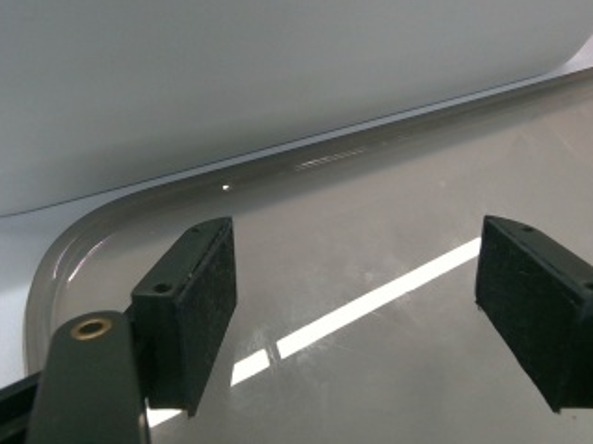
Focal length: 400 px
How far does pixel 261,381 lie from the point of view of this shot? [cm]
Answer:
~10.9 cm
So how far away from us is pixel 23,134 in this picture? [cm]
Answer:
~10.6 cm
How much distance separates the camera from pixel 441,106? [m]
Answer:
~0.174 m
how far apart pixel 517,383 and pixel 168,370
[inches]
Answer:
~3.9 in
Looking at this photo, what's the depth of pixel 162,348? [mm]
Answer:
~63 mm
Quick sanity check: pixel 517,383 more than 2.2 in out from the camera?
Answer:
yes
